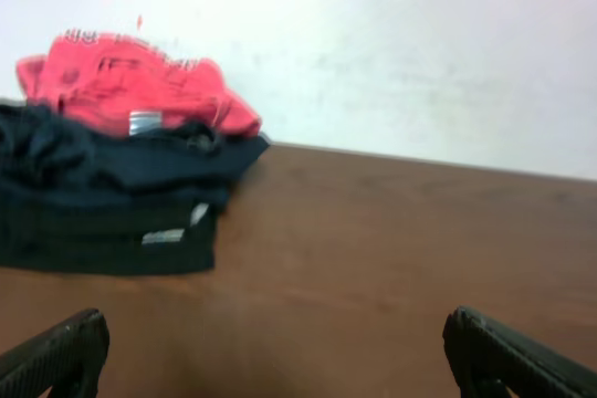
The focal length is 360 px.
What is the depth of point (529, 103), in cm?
59.5
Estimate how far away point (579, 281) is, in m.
0.424
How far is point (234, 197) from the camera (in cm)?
47.6
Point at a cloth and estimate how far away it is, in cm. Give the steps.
Pixel: (102, 77)
Opposite edges: (25, 58), (260, 126)
Size in the image = √((260 - 25)² + (126 - 58)²) = 245 px
Real size ≈ 26.4 cm
Distance from the camera = focal length × real size / size in the image = 360 × 26.4 / 245 = 38.8 cm
